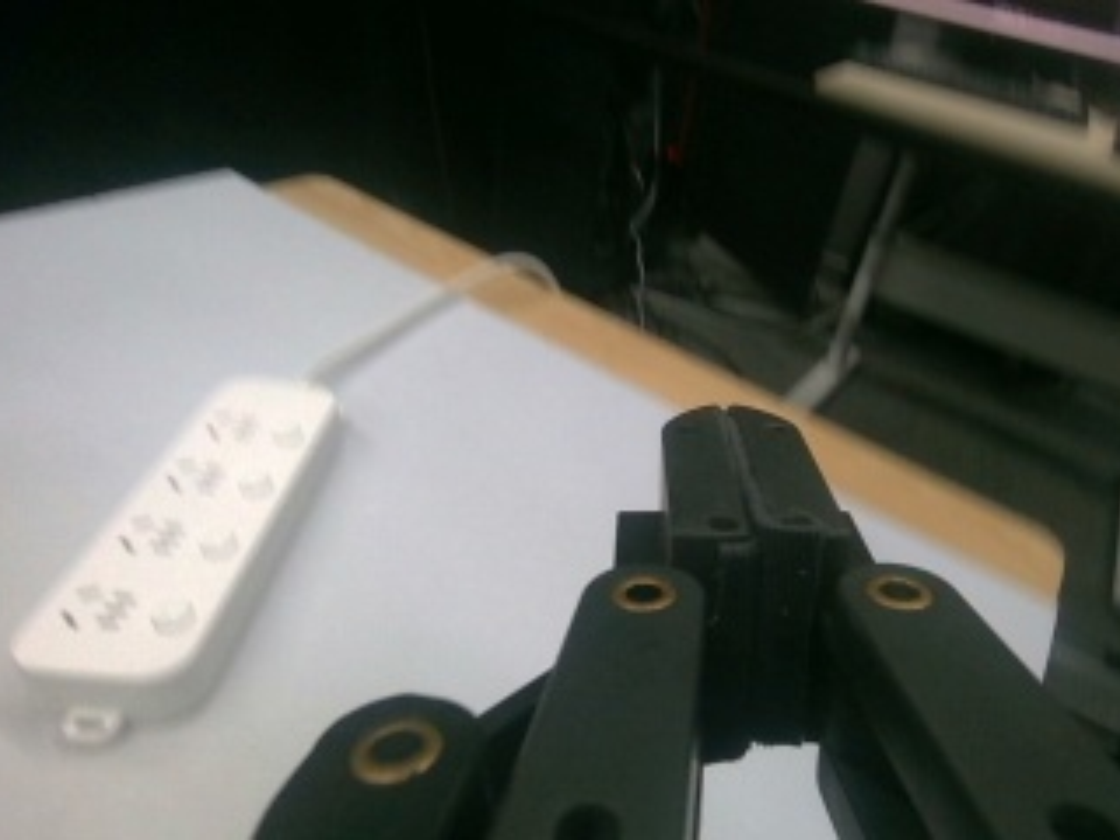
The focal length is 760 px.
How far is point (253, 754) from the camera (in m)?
0.31
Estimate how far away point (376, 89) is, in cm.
151.6
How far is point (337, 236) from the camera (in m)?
0.69
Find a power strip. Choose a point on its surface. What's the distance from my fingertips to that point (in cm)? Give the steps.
Where the fingertips would meet: at (699, 464), depth ≈ 11.2 cm
Power strip: at (124, 642), depth ≈ 30.7 cm
Ahead = object depth - fingertip depth = 30.7 - 11.2 = 19.5 cm
Right of the fingertips ≈ -21.8 cm
Down from the fingertips ≈ 8.4 cm
Straight-line distance = √(ahead² + right² + down²) = √(19.5² + (-21.8)² + 8.4²) = 30.4 cm
